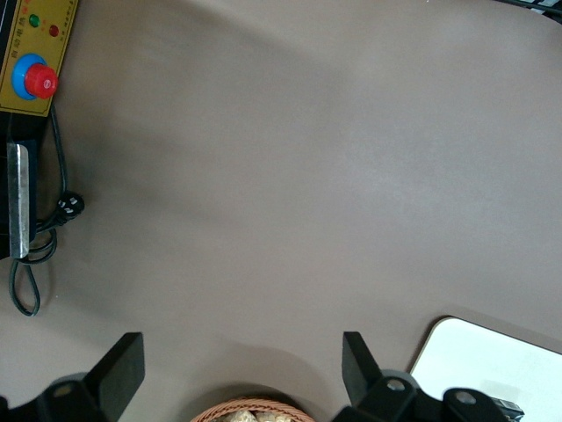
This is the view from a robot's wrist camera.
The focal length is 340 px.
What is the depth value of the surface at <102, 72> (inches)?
Somewhere near 19.2 inches.
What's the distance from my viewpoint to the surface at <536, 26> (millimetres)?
About 466 millimetres.
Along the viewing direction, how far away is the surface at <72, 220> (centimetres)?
Its depth is about 53.2 centimetres.
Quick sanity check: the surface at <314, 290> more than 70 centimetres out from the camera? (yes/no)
No
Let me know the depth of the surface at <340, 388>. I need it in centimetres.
Somewhere near 56.9 centimetres.
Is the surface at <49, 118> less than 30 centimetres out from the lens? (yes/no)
No
